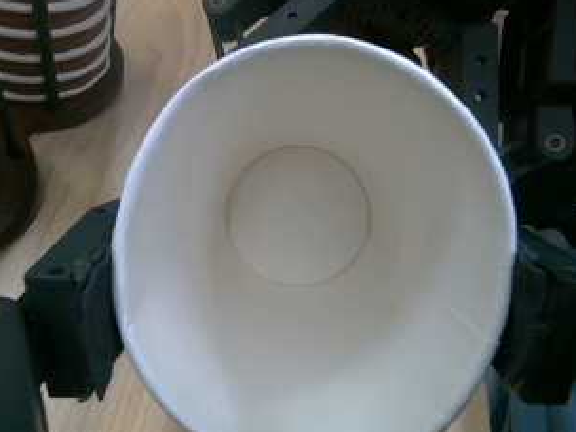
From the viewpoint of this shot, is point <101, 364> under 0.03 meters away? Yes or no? No
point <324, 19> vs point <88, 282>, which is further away Point <324, 19> lies farther out.
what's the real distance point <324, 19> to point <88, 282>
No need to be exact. It comes to 0.11 meters.
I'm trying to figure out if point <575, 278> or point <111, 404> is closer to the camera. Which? That's point <575, 278>.
